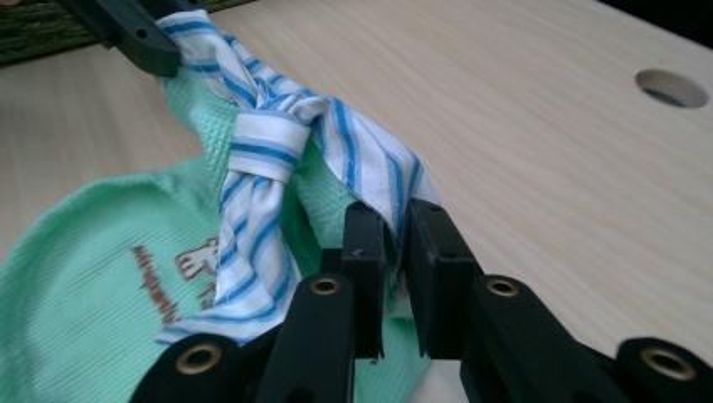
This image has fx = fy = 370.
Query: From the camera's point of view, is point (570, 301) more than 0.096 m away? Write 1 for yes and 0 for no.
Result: 1
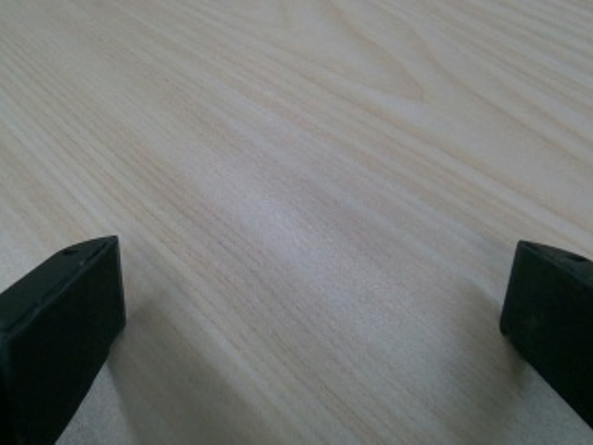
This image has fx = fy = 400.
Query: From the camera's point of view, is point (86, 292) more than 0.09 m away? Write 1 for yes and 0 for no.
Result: 0
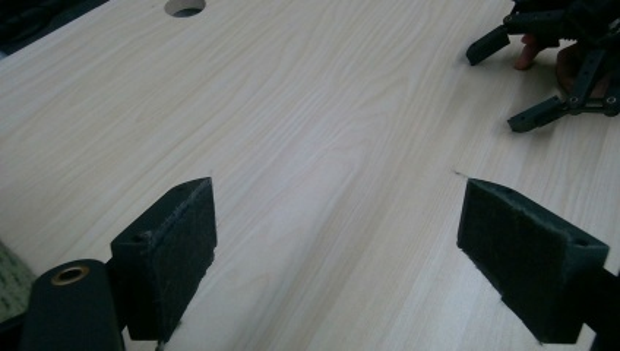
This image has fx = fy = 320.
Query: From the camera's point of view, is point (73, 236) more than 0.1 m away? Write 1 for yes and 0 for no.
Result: 1
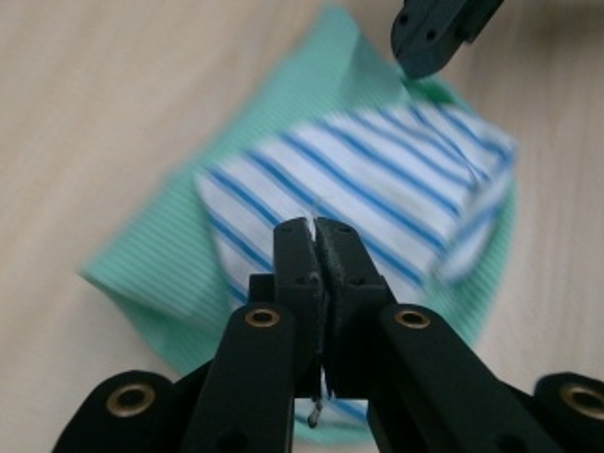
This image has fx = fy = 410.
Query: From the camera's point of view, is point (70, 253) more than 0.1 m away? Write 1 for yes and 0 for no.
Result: 1
